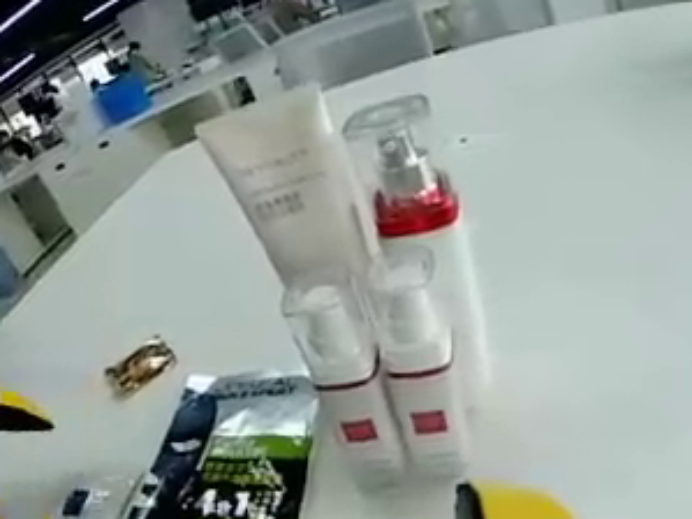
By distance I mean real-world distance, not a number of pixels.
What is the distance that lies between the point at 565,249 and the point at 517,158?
17.7 cm

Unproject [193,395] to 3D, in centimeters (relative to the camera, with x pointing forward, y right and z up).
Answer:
(33.7, -11.0, -10.1)

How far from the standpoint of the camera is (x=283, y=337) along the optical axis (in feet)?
1.218

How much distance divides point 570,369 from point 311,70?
3.822 ft

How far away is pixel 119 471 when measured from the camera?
288 mm

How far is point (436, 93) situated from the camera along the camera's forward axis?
78.7 centimetres

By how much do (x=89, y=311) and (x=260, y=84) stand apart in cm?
201.8

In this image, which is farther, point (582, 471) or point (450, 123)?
point (450, 123)

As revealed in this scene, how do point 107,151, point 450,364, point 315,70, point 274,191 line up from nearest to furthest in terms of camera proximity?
point 450,364, point 274,191, point 315,70, point 107,151

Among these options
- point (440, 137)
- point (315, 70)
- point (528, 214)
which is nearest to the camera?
point (528, 214)

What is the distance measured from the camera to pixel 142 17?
4.751 meters

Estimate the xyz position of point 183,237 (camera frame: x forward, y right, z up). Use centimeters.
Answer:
(63.2, -21.8, 3.1)

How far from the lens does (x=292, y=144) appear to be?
20.3 cm

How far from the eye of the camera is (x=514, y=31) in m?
1.716

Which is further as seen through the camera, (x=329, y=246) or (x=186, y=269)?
(x=186, y=269)

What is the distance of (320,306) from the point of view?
0.598 ft

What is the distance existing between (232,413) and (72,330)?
320 mm

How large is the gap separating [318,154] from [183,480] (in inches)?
8.21

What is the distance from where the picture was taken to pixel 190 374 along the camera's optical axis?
365mm

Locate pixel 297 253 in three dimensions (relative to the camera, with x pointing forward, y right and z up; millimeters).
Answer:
(225, -22, 3)

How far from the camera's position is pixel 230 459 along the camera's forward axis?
0.892 ft

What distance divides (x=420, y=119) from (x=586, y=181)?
300 mm

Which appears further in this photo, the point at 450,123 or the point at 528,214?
the point at 450,123
